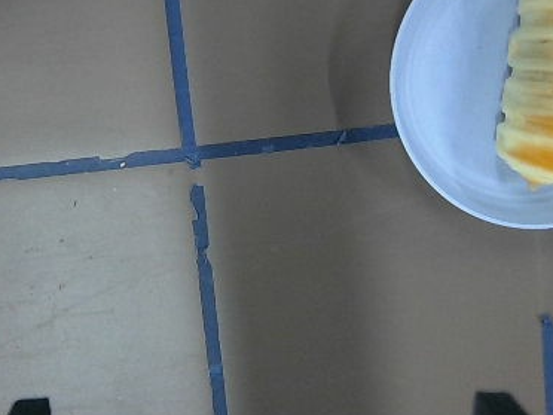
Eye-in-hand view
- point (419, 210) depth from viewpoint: 0.500 m
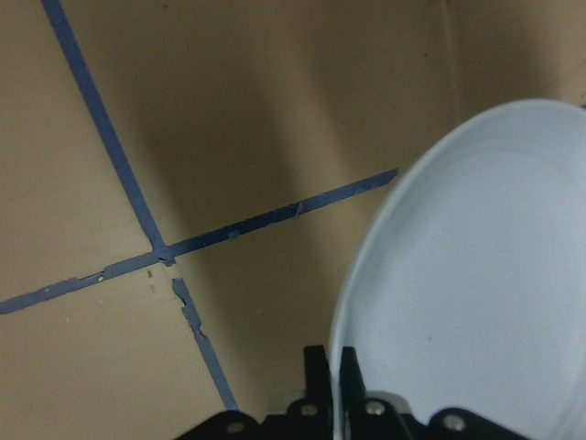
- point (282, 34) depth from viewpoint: 0.276 m
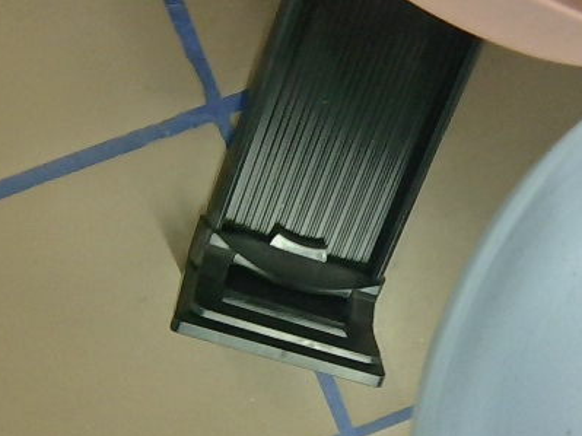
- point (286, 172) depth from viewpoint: 0.384 m
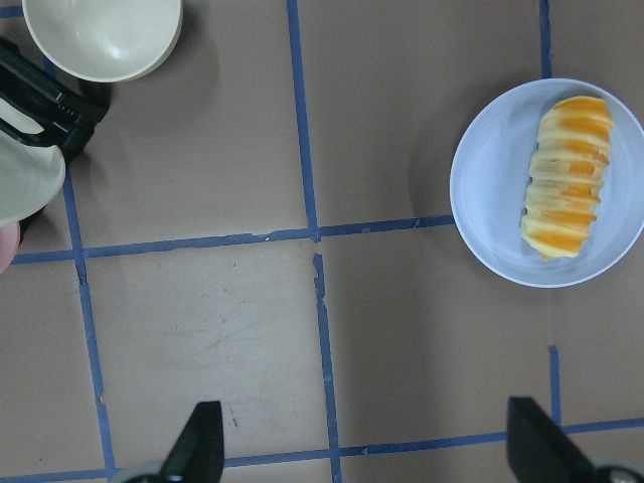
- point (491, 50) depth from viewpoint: 0.459 m
